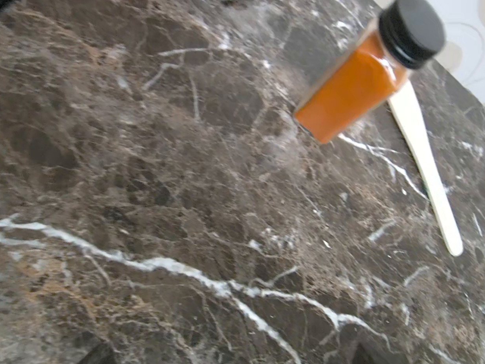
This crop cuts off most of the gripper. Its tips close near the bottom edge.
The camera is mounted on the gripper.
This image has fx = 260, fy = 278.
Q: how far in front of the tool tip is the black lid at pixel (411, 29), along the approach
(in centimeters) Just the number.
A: 12.1
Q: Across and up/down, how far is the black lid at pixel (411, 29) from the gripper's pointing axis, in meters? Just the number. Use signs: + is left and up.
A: (-0.106, 0.106)
